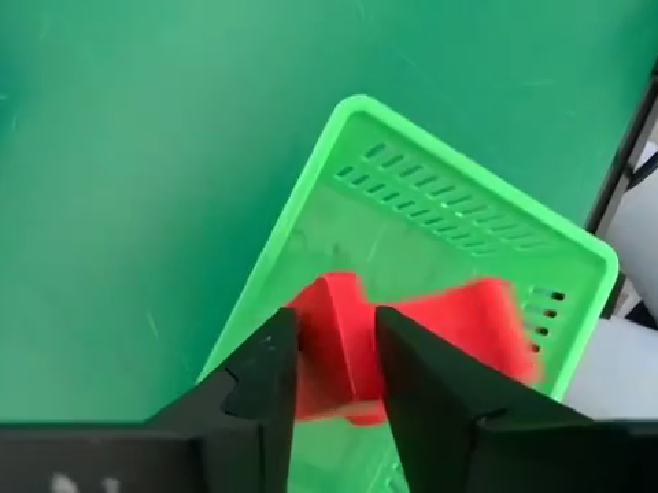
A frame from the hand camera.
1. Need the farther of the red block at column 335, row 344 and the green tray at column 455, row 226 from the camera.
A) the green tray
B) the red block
A
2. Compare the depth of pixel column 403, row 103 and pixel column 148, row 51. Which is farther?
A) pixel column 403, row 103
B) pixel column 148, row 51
A
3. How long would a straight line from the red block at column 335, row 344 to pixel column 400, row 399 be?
2.0 centimeters.
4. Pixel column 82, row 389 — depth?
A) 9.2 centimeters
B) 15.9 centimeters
B
